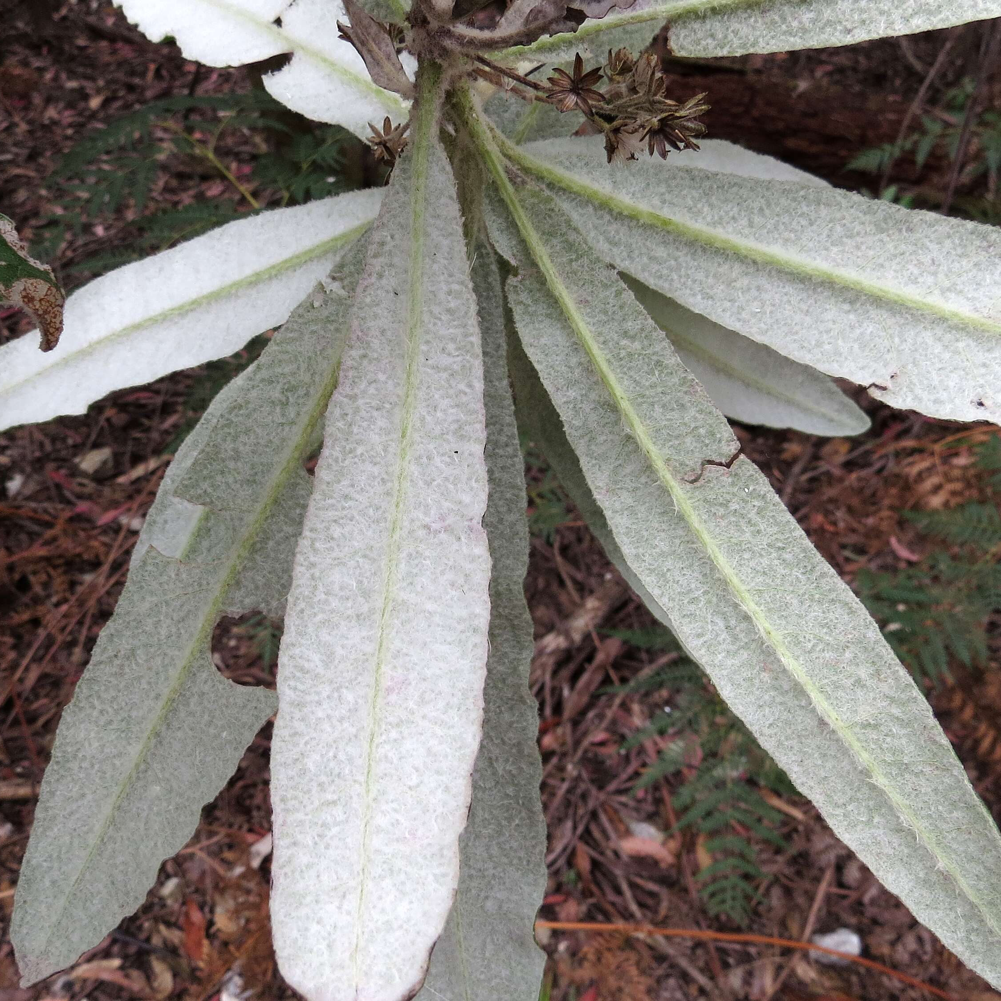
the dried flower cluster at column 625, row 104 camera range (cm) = 27
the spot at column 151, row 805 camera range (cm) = 31
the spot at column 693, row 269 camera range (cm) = 30
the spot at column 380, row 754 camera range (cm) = 25
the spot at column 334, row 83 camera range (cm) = 32
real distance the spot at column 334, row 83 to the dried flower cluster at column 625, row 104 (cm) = 10
